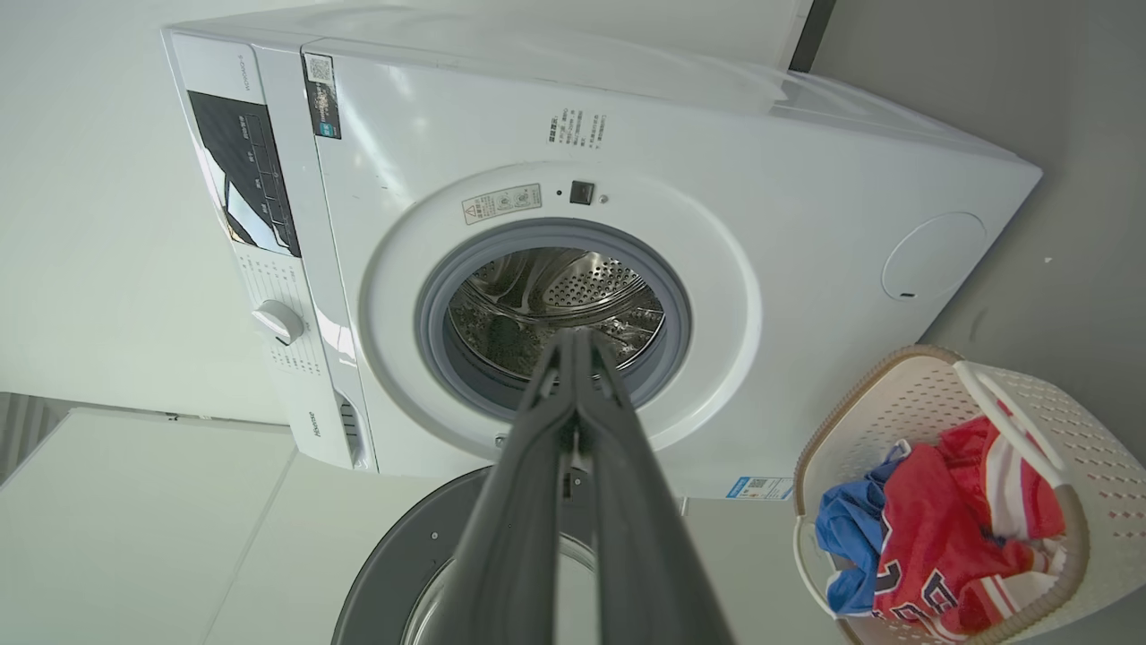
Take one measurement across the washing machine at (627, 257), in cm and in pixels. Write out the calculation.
Real size: about 80.8 cm
Edge pixels: (222, 228), (962, 282)
Size in the image = sqrt((962 - 222)^2 + (282 - 228)^2) = 742 px
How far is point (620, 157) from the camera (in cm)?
39.8
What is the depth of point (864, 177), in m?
0.419
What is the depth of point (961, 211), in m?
0.446
